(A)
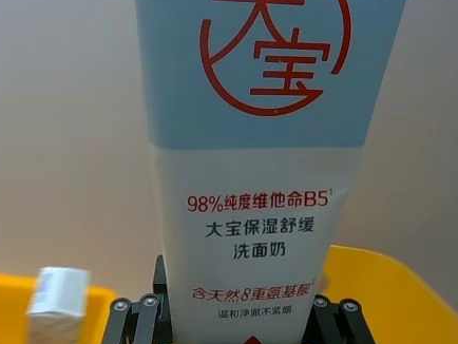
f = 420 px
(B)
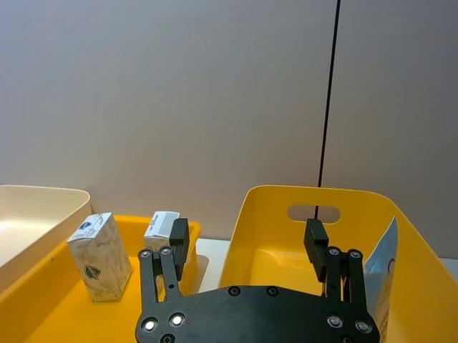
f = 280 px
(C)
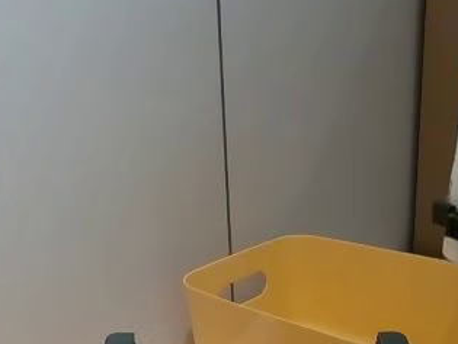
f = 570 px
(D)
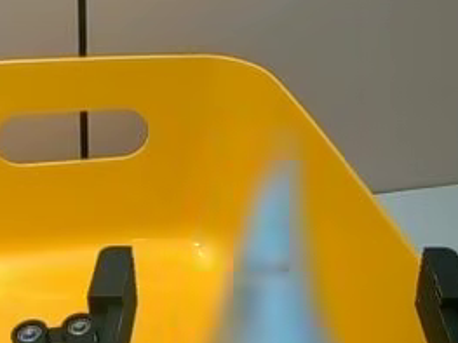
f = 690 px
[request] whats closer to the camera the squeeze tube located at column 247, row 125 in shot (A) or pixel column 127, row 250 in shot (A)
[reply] The squeeze tube located at column 247, row 125 in shot (A)
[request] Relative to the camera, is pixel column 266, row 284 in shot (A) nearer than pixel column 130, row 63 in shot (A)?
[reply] Yep
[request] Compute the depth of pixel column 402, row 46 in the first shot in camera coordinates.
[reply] 39.1 cm
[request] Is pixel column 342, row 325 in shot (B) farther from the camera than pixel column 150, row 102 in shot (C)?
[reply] Nope
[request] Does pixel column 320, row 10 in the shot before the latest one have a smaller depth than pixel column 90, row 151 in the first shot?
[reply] Nope
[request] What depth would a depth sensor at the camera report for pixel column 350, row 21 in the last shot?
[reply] 39.7 cm
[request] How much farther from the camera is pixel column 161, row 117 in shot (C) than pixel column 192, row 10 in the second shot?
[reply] 15.9 cm
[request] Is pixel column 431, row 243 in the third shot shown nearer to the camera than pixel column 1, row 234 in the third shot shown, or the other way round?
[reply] Pixel column 1, row 234 in the third shot shown
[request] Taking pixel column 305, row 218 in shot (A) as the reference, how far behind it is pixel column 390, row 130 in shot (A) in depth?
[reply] 29.7 cm
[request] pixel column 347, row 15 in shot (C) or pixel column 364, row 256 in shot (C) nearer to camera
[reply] Pixel column 364, row 256 in shot (C)
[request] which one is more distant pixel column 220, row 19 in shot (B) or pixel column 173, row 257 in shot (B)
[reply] Pixel column 220, row 19 in shot (B)
